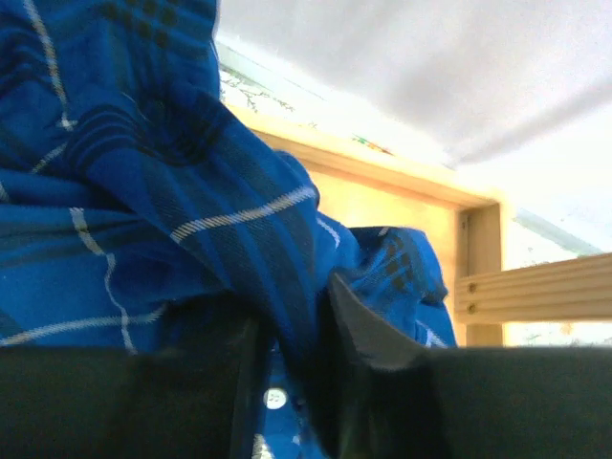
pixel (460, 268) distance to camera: 40.5 cm
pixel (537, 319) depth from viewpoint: 29.9 cm
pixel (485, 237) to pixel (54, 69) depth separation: 25.8 cm
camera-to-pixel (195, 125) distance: 13.3 cm
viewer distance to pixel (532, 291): 31.0 cm
